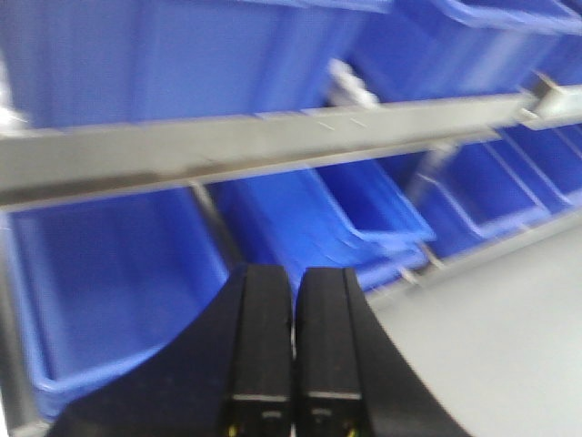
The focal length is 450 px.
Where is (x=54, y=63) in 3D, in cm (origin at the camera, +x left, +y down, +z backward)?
(17.0, -10.5, -34.2)

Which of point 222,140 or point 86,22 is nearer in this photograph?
point 86,22

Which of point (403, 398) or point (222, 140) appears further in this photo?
point (222, 140)

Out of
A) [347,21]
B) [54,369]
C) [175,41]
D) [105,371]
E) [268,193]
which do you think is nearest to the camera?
[175,41]

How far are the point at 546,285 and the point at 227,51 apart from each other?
1.864 metres

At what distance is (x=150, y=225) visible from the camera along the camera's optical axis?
39.60 inches

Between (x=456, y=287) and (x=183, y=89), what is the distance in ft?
4.944

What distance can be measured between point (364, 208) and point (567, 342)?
113.5 centimetres

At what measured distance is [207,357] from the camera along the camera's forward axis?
81mm

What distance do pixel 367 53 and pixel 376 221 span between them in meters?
0.453

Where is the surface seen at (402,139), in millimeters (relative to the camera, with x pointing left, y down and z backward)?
(-196, -100, -720)

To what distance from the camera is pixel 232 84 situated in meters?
0.447

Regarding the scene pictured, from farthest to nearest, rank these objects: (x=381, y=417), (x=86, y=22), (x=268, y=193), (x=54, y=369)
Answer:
(x=268, y=193) > (x=54, y=369) > (x=86, y=22) > (x=381, y=417)

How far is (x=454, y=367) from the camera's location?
1434 millimetres

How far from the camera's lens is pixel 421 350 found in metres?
1.429

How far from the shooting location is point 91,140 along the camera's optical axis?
1.350 feet

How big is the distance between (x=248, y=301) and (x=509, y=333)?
173.0 centimetres

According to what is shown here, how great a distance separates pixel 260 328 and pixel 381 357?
0.082ft

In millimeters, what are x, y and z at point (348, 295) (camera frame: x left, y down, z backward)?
(-17, 22, -108)

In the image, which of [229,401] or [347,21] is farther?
[347,21]

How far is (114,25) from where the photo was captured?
343 millimetres

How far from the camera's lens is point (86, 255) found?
92.1cm

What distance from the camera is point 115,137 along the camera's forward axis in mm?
422
